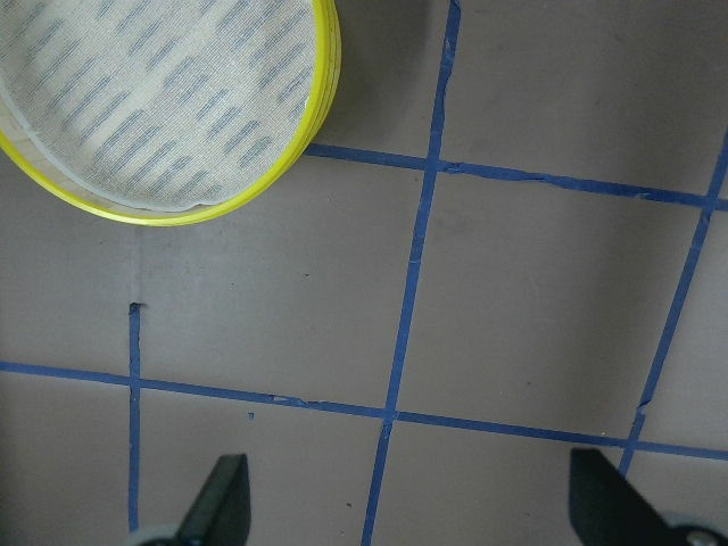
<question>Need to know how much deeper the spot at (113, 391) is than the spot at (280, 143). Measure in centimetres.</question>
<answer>16.4 cm</answer>
